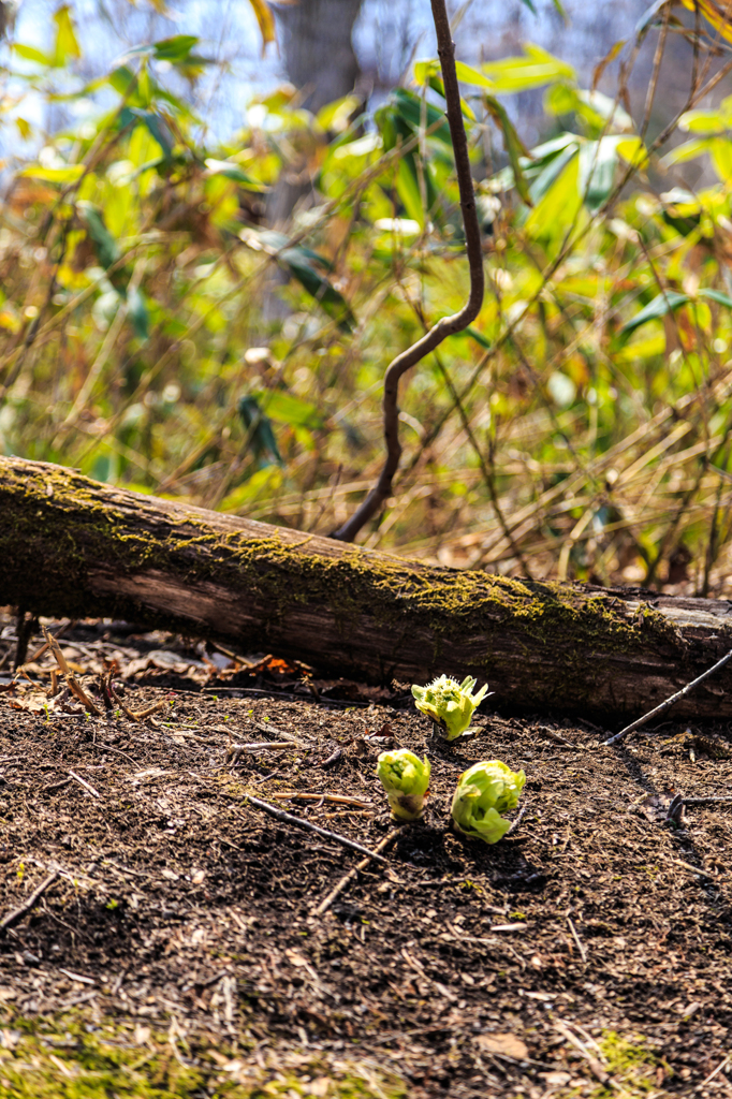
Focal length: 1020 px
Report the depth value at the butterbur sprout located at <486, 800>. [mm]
about 720 mm
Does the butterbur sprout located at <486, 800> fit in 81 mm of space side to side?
yes
